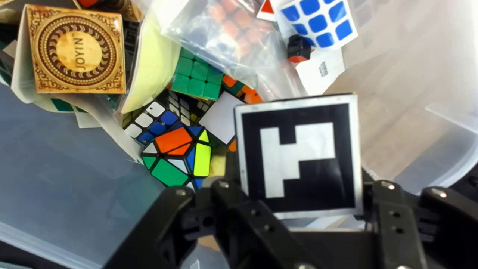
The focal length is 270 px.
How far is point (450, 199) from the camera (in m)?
0.111
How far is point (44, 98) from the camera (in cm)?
22.4
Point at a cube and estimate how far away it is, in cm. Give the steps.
Pixel: (176, 154)
Opposite edges: (143, 151), (210, 159)
Size in pixels = sqrt((210 - 143)**2 + (159 - 151)**2) = 67 px
True size ~ 7.1 cm
Depth = focal length * true size / size in pixels = 270 * 7.1 / 67 = 28.6 cm
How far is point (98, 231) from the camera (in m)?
0.205
